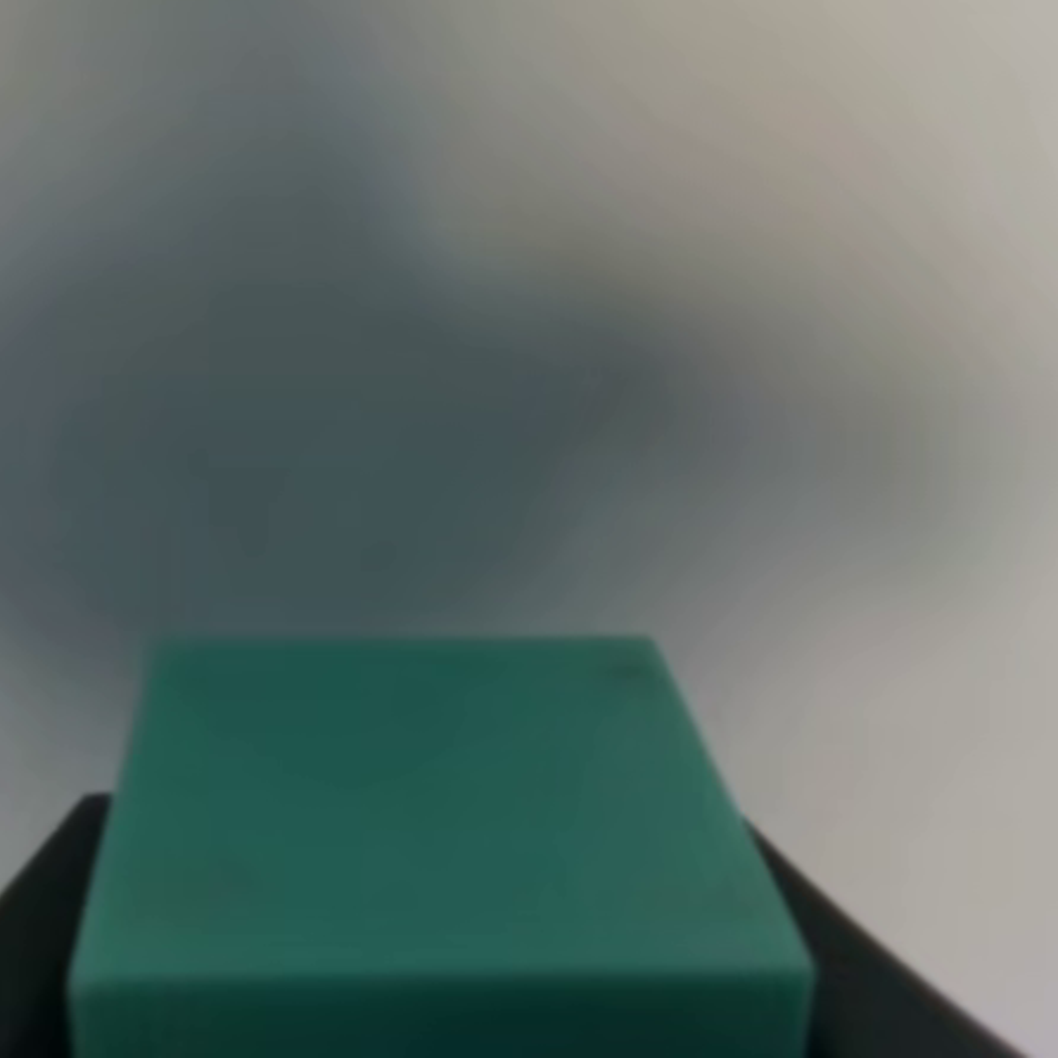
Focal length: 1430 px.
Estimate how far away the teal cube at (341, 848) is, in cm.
9.6
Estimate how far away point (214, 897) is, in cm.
8.9
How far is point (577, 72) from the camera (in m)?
0.127
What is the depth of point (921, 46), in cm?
12.8
